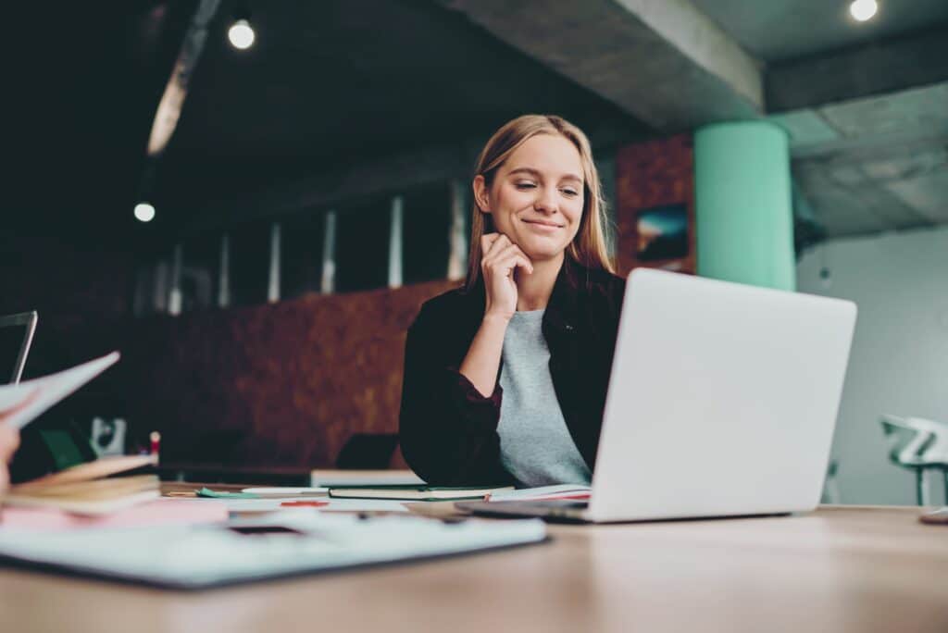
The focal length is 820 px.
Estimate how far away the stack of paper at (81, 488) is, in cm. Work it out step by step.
Edges: (2, 501), (158, 462)
Actual size ~ 12.3 cm
Size in the image = sqrt((158 - 2)**2 + (501 - 462)**2) = 161 px
Depth = focal length * actual size / size in the image = 820 * 12.3 / 161 = 62.6 cm
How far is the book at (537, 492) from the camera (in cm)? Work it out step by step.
Edges: (488, 495), (590, 493)
Actual size ~ 14.7 cm
Size in the image = sqrt((590 - 488)**2 + (495 - 493)**2) = 102 px
Depth = focal length * actual size / size in the image = 820 * 14.7 / 102 = 118.2 cm
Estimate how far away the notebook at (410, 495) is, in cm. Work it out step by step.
Edges: (328, 491), (512, 490)
Actual size ~ 27.3 cm
Size in the image = sqrt((512 - 328)**2 + (491 - 490)**2) = 184 px
Depth = focal length * actual size / size in the image = 820 * 27.3 / 184 = 121.7 cm
